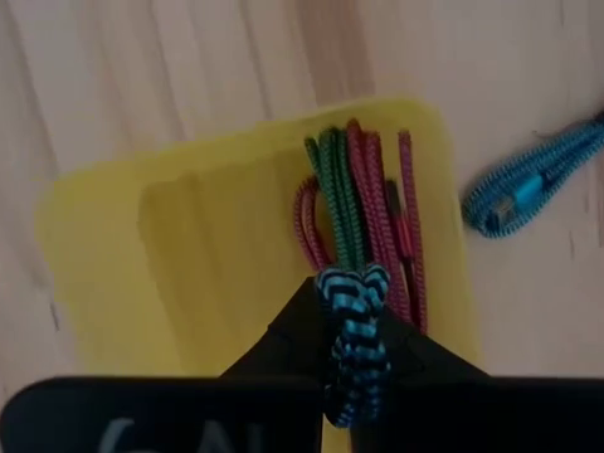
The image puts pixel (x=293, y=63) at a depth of 178 mm.
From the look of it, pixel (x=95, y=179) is 172 mm from the camera.
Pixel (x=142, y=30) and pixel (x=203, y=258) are 99 mm apart.
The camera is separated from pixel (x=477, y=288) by 206 mm.
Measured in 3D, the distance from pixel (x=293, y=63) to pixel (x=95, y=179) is 99 mm.
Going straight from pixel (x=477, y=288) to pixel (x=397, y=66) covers 116 mm.
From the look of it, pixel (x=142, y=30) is 167 mm from the camera.
